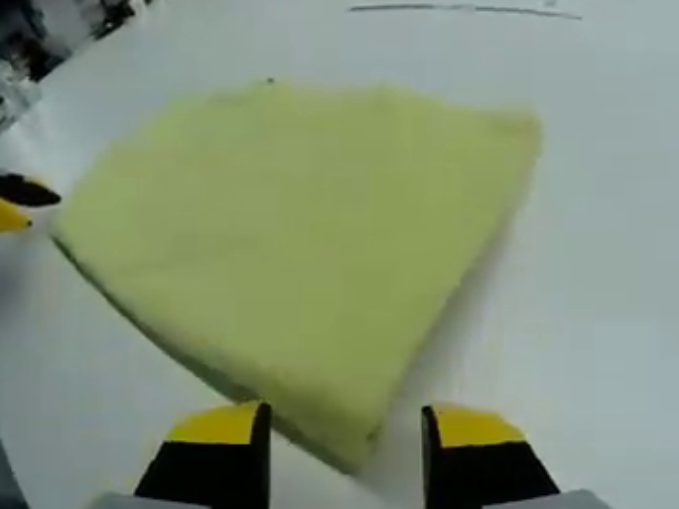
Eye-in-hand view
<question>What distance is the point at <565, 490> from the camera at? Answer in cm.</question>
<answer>roughly 10.1 centimeters</answer>
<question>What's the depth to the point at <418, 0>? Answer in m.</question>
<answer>roughly 0.415 meters</answer>
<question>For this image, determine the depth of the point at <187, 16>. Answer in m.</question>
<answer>roughly 0.817 meters</answer>
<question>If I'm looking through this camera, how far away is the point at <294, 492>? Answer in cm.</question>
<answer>roughly 12.9 centimeters</answer>
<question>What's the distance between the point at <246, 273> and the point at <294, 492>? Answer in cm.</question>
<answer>roughly 11.1 centimeters</answer>
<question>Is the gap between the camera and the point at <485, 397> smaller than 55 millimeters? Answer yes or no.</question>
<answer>no</answer>
